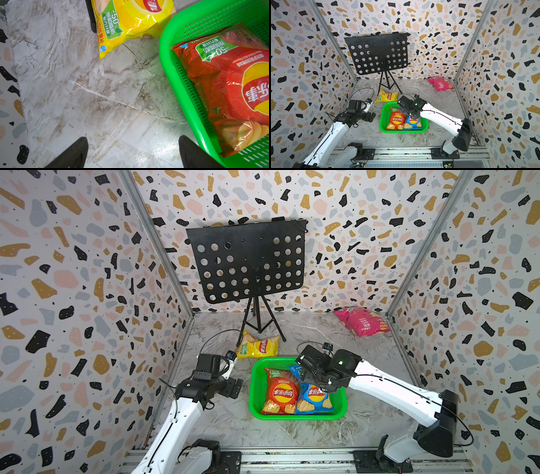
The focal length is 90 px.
> Compute the x-y correction (tool frame, no approach) needed to point the gripper at the yellow bag at (131, 21). Report lengths in centimetres.
0.3 left, 11.2 up
> Please estimate how far the yellow bag at (131, 21) lies ahead of the gripper tips along its pointing axis. Report lengths in centimetres. Number only.
15.4
